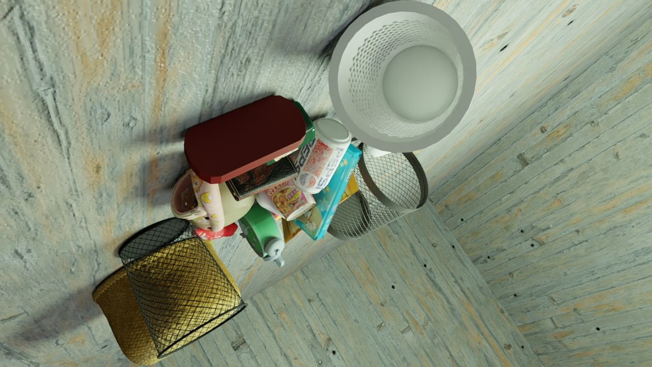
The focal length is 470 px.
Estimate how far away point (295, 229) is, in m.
1.09
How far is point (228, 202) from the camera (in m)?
0.90
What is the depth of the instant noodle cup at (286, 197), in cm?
96.1
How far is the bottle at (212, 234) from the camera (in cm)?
103.7
